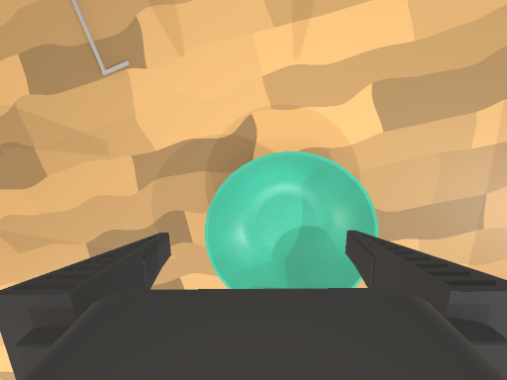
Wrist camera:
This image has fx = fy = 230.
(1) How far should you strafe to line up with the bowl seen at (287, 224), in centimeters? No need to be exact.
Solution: 4 centimeters to the right, approximately.
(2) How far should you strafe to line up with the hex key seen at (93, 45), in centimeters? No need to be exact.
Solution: 17 centimeters to the left, approximately.
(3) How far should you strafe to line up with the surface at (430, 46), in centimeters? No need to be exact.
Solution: 17 centimeters to the right, approximately.
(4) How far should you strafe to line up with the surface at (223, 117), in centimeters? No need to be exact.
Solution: 4 centimeters to the left, approximately.
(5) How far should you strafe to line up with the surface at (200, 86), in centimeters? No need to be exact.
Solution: 6 centimeters to the left, approximately.
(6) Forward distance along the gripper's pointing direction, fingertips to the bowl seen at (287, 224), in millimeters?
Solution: 130 millimeters from the fingertips.
